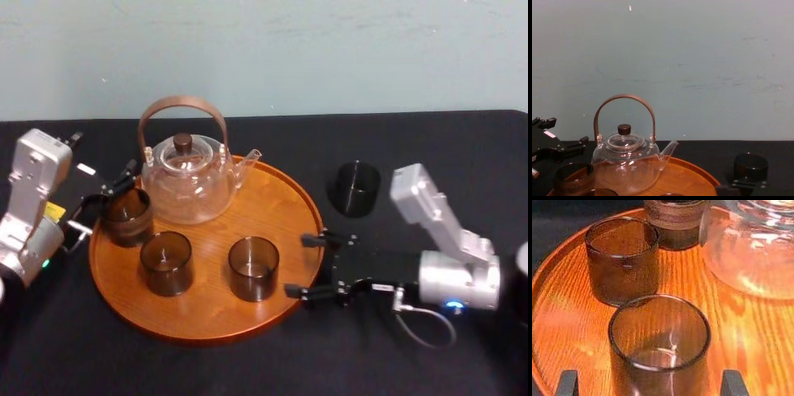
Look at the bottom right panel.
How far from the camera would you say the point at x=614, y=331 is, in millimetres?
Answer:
240 mm
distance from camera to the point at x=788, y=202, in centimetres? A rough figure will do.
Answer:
30 cm
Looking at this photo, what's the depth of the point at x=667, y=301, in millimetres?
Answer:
261 mm
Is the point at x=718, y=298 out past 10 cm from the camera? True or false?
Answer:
true
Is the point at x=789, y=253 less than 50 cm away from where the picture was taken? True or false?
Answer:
true
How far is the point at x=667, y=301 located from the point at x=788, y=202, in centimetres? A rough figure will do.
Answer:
13 cm
